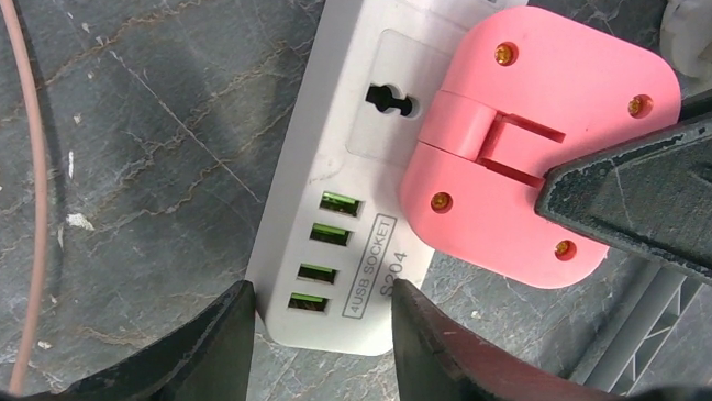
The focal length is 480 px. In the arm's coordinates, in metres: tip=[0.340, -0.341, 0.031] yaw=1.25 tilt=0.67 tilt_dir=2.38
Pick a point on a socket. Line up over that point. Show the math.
Socket: at (337, 243)
Spot straight below the gripper: (321, 292)
Gap right in the picture ≈ 0.003 m
Gap up in the picture ≈ 0.017 m
Picture right, in the arm's axes = (cos(yaw), sin(yaw)) = (cos(1.25), sin(1.25)) = (0.315, 0.949)
Picture up, in the arm's axes = (-sin(yaw), cos(yaw)) = (-0.949, 0.315)
Move = gap right × picture right + gap up × picture up = 0.003 × (0.315, 0.949) + 0.017 × (-0.949, 0.315) = (-0.015, 0.008) m
Goal = tip + move = (0.340, -0.341) + (-0.015, 0.008) = (0.325, -0.333) m
Distance to move = √((-0.015)² + 0.008²) = 0.017 m
Already lined up (within 0.02 m)? 0.017 < 0.02, so yes
